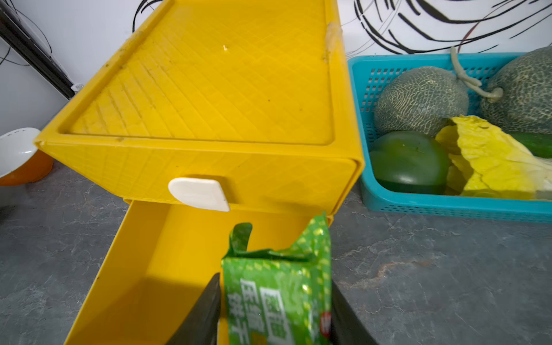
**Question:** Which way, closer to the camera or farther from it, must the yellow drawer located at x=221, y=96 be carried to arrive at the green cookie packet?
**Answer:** closer

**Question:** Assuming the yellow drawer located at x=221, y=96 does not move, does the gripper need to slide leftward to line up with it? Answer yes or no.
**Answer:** yes

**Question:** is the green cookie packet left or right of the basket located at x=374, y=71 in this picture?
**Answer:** left

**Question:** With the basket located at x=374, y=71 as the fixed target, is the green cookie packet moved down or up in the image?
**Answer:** up

